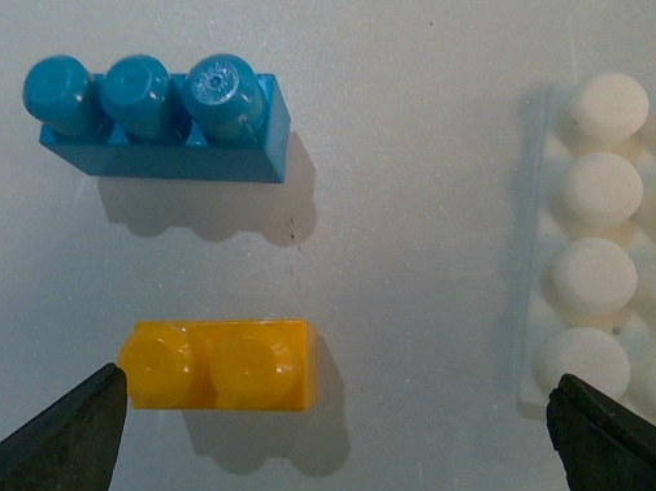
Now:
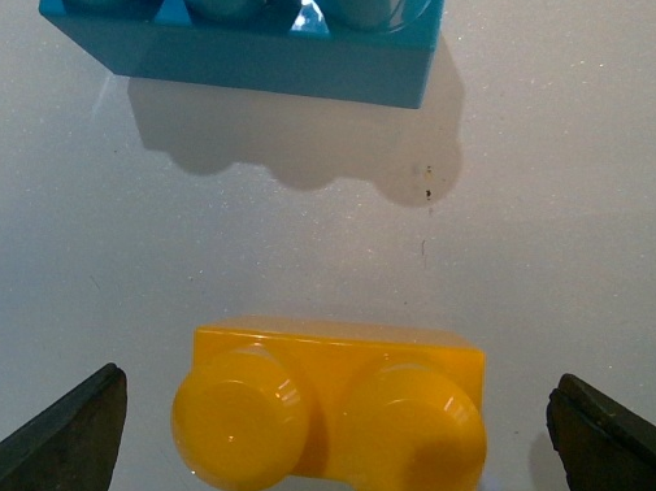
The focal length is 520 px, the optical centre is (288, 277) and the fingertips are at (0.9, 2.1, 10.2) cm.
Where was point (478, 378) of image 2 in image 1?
[303, 336]
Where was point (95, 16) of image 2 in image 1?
[73, 143]
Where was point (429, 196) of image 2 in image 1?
[296, 239]
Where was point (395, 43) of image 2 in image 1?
[246, 147]
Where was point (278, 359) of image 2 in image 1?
[184, 333]
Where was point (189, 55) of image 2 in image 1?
[132, 161]
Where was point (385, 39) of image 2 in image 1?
[239, 145]
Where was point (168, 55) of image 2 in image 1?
[119, 162]
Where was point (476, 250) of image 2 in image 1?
[328, 271]
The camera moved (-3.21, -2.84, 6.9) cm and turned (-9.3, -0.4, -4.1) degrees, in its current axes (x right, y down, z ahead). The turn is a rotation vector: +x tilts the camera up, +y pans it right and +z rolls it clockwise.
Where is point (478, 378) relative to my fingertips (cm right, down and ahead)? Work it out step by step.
Match in image 1: (303, 336)
Lens distortion: small
With the camera's turn undone = (303, 336) rotated by (9.3, 0.4, 4.1) degrees = (305, 252)
Disparity in x = 305 − 478 = -173 px
Pixels from centre = 305 − 288 = 17 px
Depth = (focal length × move right − pixels from centre × move ahead) / disparity = (520 × (-3.21) − 17 × 6.9) / (-173) = (-1669.2 − 117.3) / (-173) = -1786.5 / (-173) = 10.3 cm
Right of the camera = (x − centre x) × depth / focal length = (478 − 288) × 10.3 / 520 = 3.8 cm
Down from the camera = (y − centre y) × depth / focal length = (378 − 277) × 10.3 / 520 = 2.0 cm
From the fingertips = (right, down, depth) − fingertips = (3.8, 2.0, 10.3) − (0.9, 2.1, 10.2) = (2.9, -0.1, 0.1) cm
Is that point where the fingertips would close? maybe
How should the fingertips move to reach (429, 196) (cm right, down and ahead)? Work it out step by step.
Match in image 1: (296, 239)
Lens distortion: small
With the camera's turn undone = (296, 239) rotated by (9.3, 0.4, 4.1) degrees = (306, 153)
Disparity in x = 306 − 429 = -123 px
Pixels from centre = 306 − 288 = 18 px
Depth = (focal length × move right − pixels from centre × move ahead) / disparity = (520 × (-3.21) − 18 × 6.9) / (-123) = (-1669.2 − 124.2) / (-123) = -1793.4 / (-123) = 14.6 cm
Right of the camera = (x − centre x) × depth / focal length = (429 − 288) × 14.6 / 520 = 4.0 cm
Down from the camera = (y − centre y) × depth / focal length = (196 − 277) × 14.6 / 520 = -2.3 cm
From the fingertips = (right, down, depth) − fingertips = (4.0, -2.3, 14.6) − (0.9, 2.1, 10.2) = (3.1, -4.4, 4.4) cm
Is that point where the fingertips would close? no
